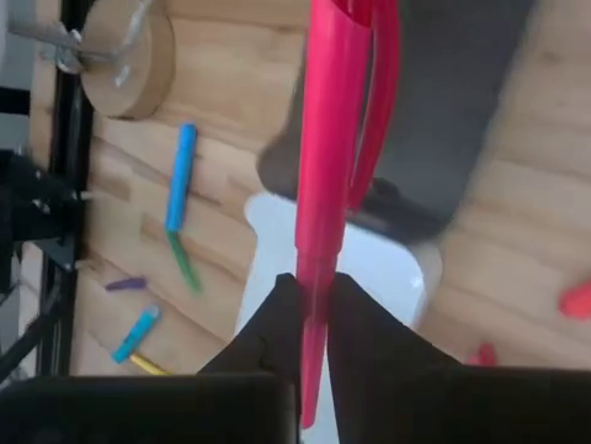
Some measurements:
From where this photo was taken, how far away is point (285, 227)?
0.297 m
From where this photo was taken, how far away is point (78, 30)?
0.513 m
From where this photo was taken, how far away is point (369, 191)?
0.326 m
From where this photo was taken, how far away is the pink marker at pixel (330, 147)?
0.102 m
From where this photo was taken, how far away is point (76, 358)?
0.625 m
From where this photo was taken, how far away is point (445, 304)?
0.305 m
